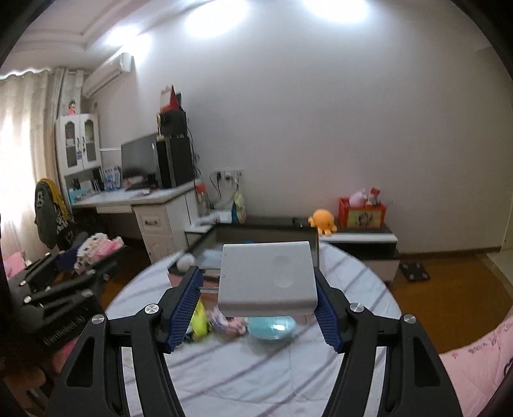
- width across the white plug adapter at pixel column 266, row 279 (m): 0.048
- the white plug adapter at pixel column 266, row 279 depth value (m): 0.095
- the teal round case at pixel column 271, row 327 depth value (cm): 24.7
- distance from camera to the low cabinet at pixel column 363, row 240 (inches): 42.2
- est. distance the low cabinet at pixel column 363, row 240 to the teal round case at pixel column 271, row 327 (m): 1.052
